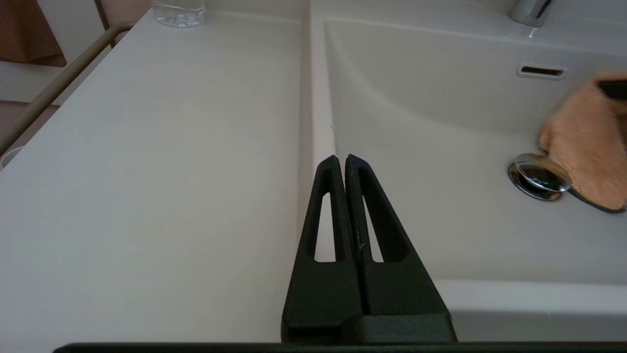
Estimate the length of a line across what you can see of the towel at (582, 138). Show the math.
Physical size ≈ 14.9 cm
Edges: (582, 85), (582, 199)
Size in the image = 199 − 85 = 114 px
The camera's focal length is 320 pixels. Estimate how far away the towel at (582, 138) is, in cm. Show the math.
Distance = focal length × physical size ÷ size in the image = 320 × 14.9 ÷ 114 = 41.8 cm
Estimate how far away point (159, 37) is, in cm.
39.6
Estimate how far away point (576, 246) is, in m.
0.34
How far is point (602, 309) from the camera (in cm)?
13.6
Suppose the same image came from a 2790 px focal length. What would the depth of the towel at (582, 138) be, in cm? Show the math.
Distance = focal length × physical size ÷ size in the image = 2790 × 14.9 ÷ 114 = 364.7 cm
